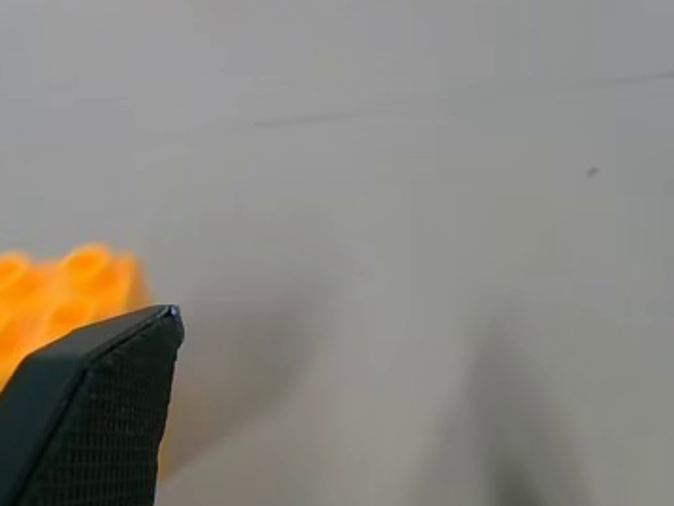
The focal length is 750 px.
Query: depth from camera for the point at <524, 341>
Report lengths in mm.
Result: 182 mm
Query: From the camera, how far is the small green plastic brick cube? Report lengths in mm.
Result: Small green plastic brick cube not visible
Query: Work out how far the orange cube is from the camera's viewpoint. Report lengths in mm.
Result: 148 mm
